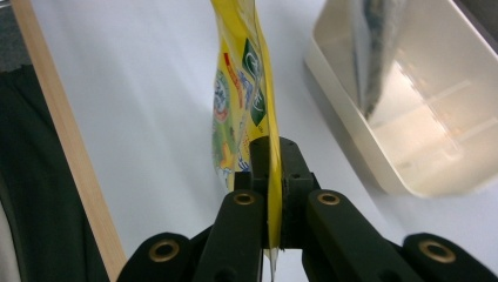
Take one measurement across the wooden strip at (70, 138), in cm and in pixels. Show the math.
Physical size ≈ 2.3 cm
Edge pixels: (60, 142), (79, 135)
Size in the image = √((79 - 60)² + (142 - 135)²) = 20 px
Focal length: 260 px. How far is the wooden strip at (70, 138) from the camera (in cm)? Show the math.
Distance = focal length · physical size / size in the image = 260 · 2.3 / 20 = 29.9 cm
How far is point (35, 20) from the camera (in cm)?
31.7
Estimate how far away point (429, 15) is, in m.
0.295
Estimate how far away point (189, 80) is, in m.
0.314
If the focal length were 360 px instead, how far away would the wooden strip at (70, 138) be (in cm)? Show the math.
Distance = focal length · physical size / size in the image = 360 · 2.3 / 20 = 41.4 cm
